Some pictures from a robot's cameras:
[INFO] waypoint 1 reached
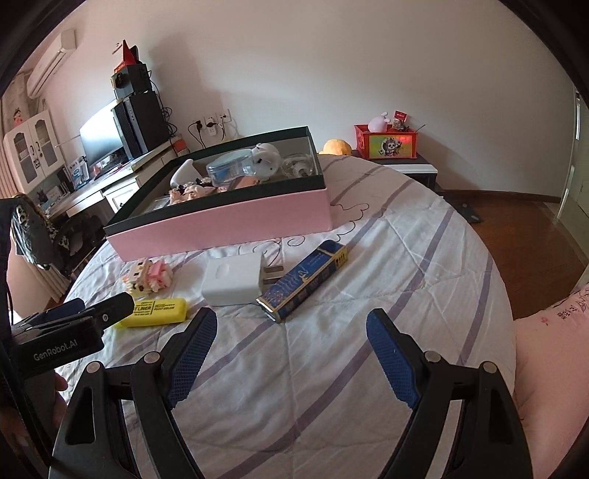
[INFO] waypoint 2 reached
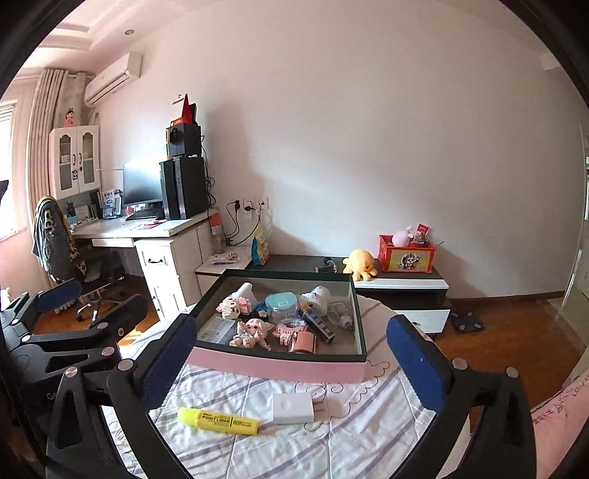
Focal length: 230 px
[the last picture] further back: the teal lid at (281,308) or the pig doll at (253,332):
The teal lid
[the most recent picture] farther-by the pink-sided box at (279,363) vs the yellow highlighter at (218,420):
6.3 cm
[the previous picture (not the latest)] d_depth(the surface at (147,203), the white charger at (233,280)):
14.0 cm
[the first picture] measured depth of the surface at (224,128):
118.2 cm
